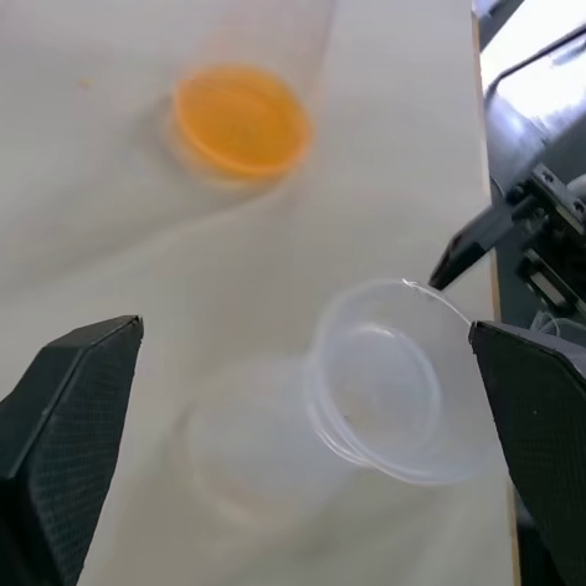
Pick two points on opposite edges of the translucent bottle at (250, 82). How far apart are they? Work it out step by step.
True size ~ 8.9 cm
Edge pixels: (185, 71), (310, 93)
Apparent size = sqrt((310 - 185)**2 + (93 - 71)**2) = 127 px
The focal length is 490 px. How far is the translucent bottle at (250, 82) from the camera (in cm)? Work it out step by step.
Depth = focal length * true size / apparent size = 490 * 8.9 / 127 = 34.3 cm
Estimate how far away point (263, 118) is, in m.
0.34
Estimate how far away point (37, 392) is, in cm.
6.5
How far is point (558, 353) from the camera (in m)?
0.07
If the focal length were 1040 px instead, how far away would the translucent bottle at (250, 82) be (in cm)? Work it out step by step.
Depth = focal length * true size / apparent size = 1040 * 8.9 / 127 = 72.9 cm
